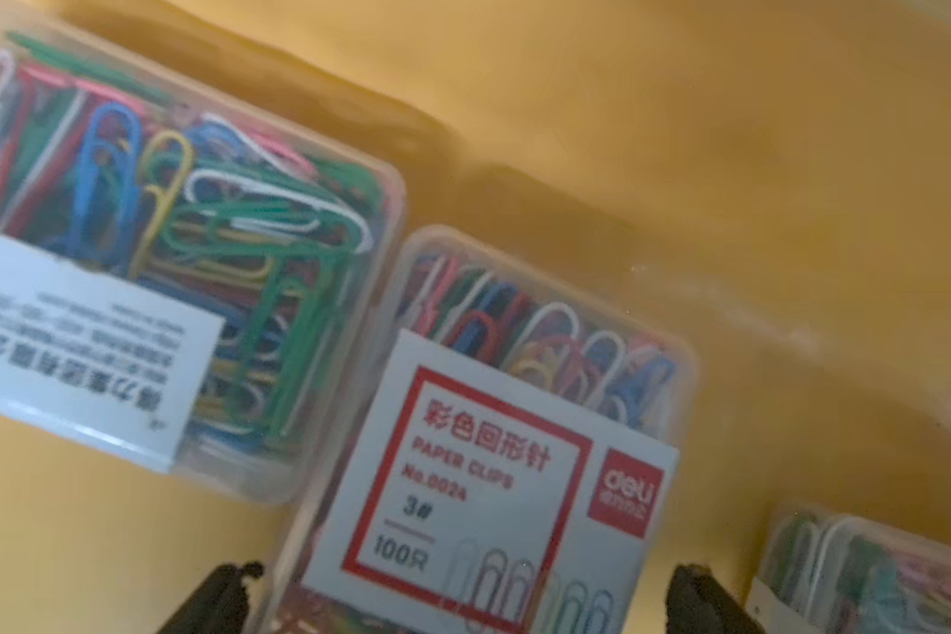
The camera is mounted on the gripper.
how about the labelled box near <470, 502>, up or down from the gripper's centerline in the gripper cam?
Judging by the wrist camera, the tool tip reaches alignment with the labelled box near <470, 502> by moving up.
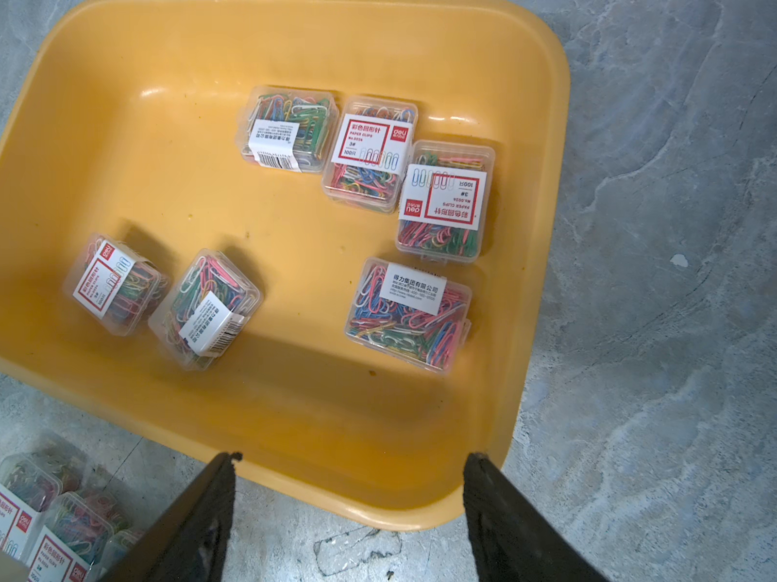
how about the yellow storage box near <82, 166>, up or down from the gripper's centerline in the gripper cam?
Judging by the wrist camera, the tool tip reaches alignment with the yellow storage box near <82, 166> by moving up.
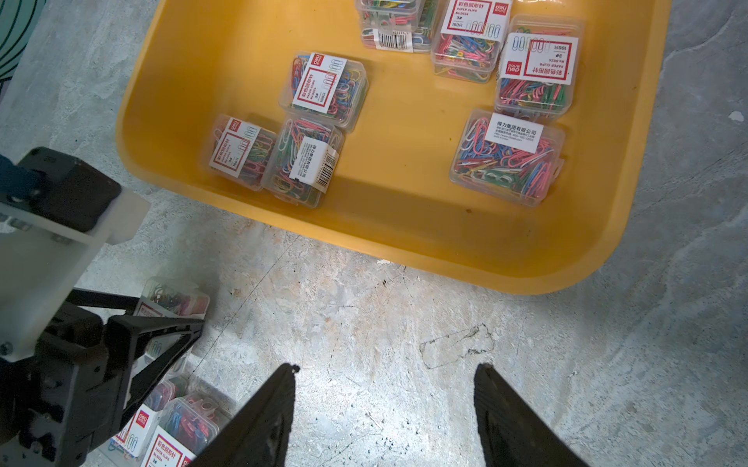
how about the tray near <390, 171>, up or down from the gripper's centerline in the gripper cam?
Judging by the wrist camera, the tool tip reaches alignment with the tray near <390, 171> by moving up.
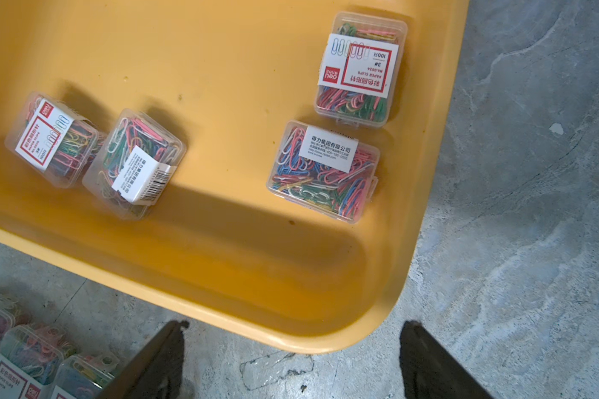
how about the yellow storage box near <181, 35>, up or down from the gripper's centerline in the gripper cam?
Judging by the wrist camera, the tool tip reaches alignment with the yellow storage box near <181, 35> by moving up.
